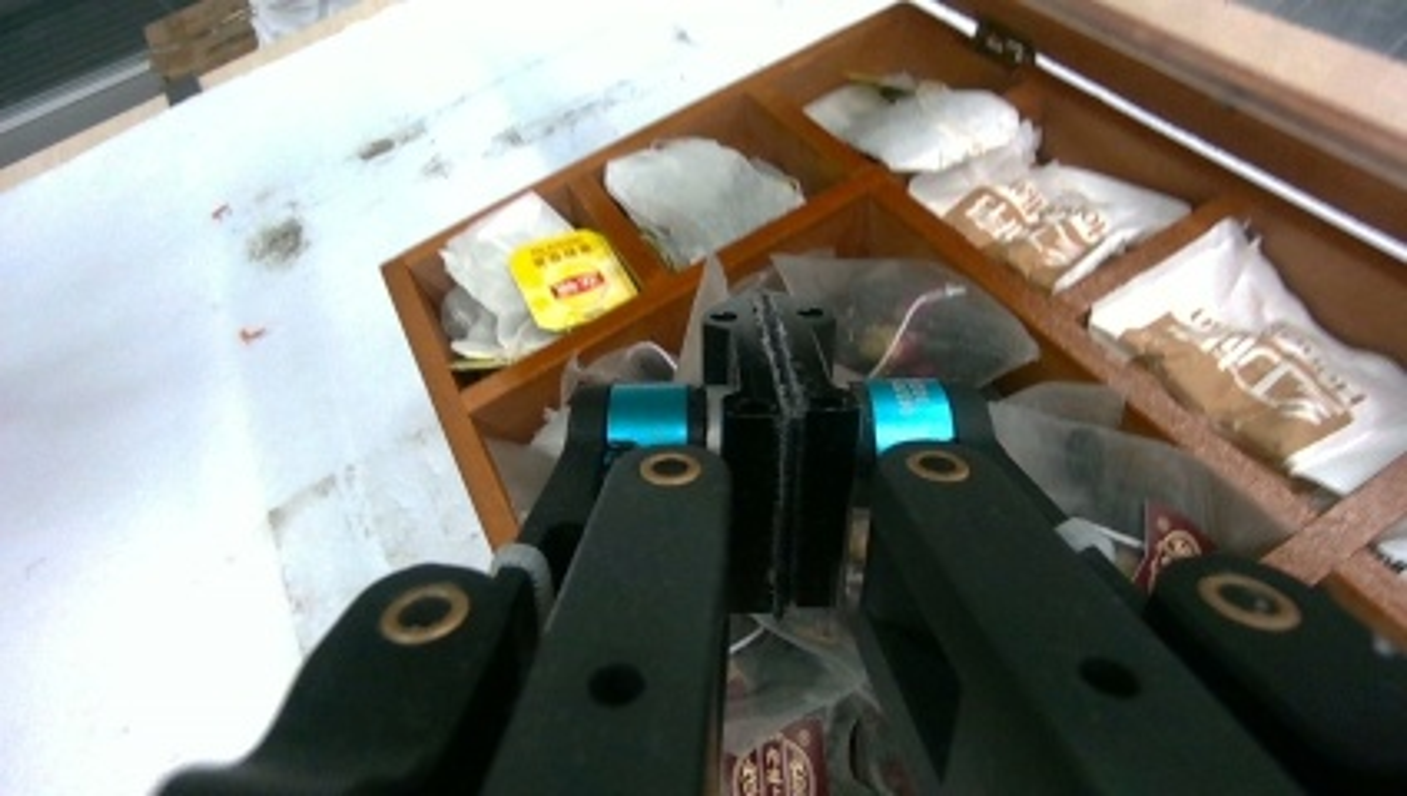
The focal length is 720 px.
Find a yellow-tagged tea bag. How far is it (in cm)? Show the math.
Pixel: (569, 273)
Edge pixels: (525, 298), (611, 255)
Size in pixels = sqrt((611 - 525)**2 + (298 - 255)**2) = 96 px
True size ~ 2.7 cm
Depth = focal length * true size / size in pixels = 720 * 2.7 / 96 = 20.3 cm
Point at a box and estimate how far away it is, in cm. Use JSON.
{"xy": [857, 217], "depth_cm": 19.2}
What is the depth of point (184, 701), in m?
0.201
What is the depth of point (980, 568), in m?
0.062
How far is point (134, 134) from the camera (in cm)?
39.8
